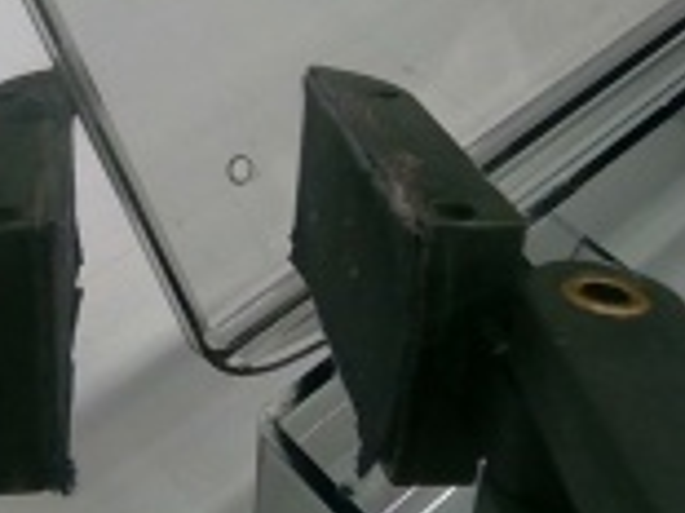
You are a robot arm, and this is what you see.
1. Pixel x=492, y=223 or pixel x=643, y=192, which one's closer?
Between pixel x=643, y=192 and pixel x=492, y=223, the one more in the foreground is pixel x=492, y=223.
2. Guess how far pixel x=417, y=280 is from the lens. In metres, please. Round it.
In this image, the depth of pixel x=417, y=280 is roughly 0.08m.
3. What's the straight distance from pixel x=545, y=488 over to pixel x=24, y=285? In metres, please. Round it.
Between pixel x=545, y=488 and pixel x=24, y=285, the distance is 0.04m.
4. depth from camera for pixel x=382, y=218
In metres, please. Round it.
Pixel x=382, y=218 is at a depth of 0.09m.
